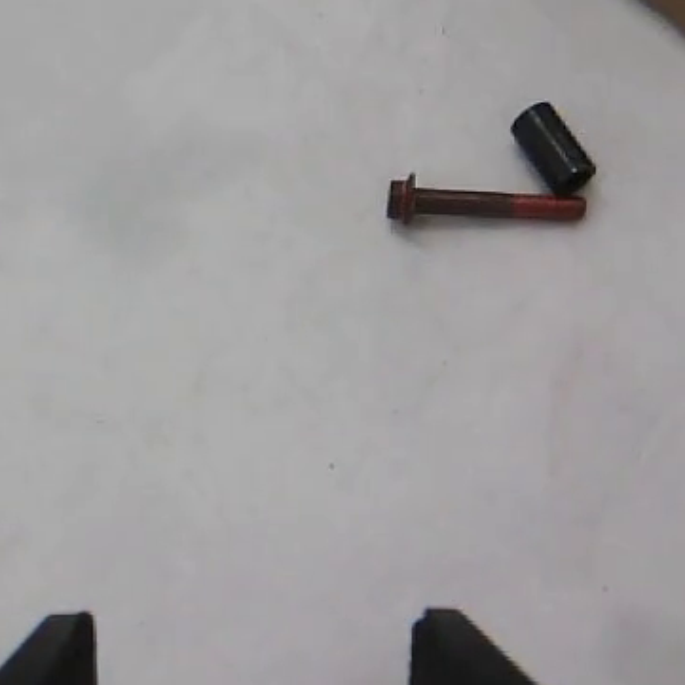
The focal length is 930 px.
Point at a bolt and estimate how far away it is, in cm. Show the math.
Pixel: (408, 200)
Opposite edges: (389, 198), (581, 198)
Size in the image = 581 - 389 = 192 px
Real size ~ 7.3 cm
Distance = focal length * real size / size in the image = 930 * 7.3 / 192 = 35.4 cm
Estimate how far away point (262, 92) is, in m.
0.417
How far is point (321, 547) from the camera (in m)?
0.347
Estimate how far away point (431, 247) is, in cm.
37.7
